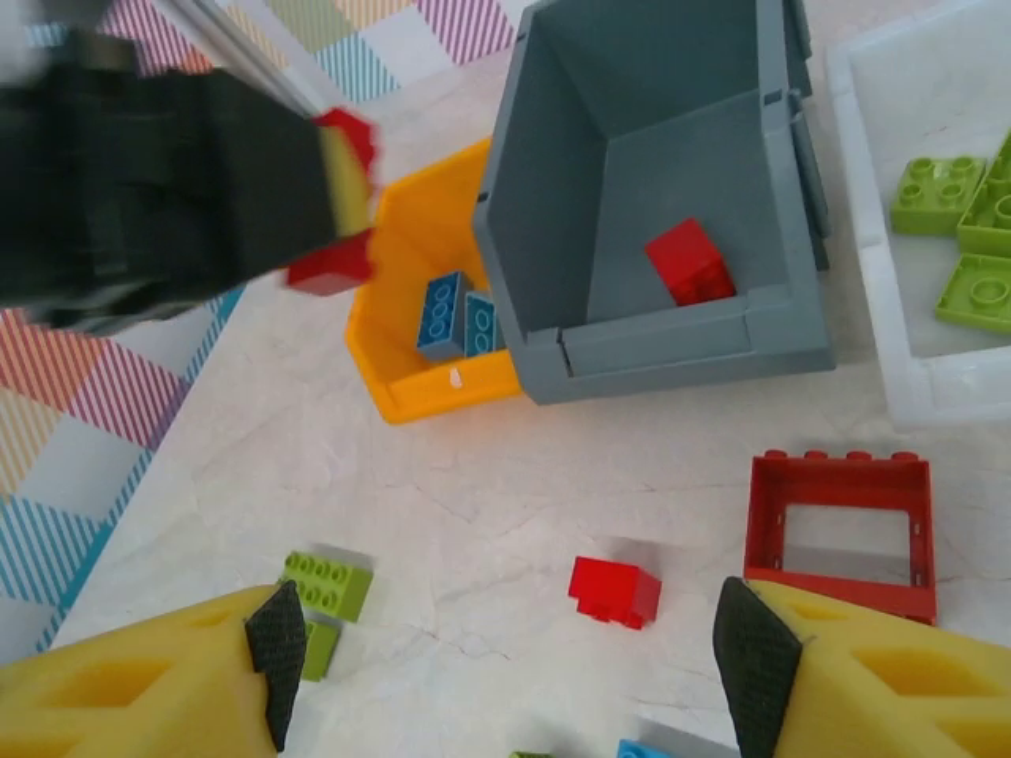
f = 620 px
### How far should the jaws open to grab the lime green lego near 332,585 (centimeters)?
~3.1 centimeters.

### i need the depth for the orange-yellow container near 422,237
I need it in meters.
~0.482 meters.

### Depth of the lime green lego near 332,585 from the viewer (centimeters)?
~38.4 centimeters.

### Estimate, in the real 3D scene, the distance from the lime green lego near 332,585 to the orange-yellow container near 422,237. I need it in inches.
~10.3 inches.

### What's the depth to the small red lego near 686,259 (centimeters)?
~33.5 centimeters.

